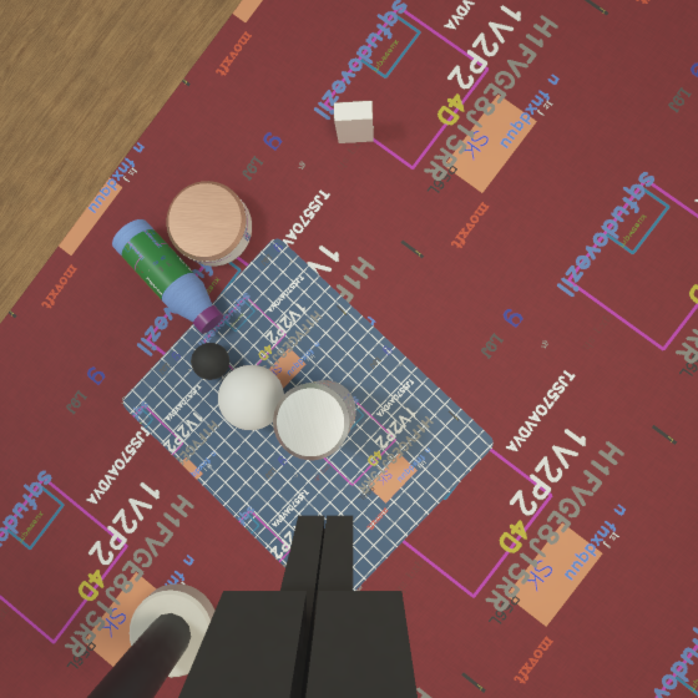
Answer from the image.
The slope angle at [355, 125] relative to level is 89°.
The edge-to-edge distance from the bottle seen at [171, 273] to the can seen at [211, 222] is 0.5 centimeters.
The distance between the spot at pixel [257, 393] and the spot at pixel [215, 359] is 6.6 centimeters.
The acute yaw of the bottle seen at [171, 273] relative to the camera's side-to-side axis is 47°.
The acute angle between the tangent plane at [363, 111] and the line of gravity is 89°.
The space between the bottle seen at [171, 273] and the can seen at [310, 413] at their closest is 11.5 centimeters.
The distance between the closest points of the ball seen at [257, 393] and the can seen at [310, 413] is 0.9 centimeters.
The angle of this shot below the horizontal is 86°.
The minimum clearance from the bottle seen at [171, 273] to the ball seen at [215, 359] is 1.0 centimeters.
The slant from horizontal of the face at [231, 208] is 1°.
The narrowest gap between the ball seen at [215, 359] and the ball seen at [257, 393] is 0.9 centimeters.
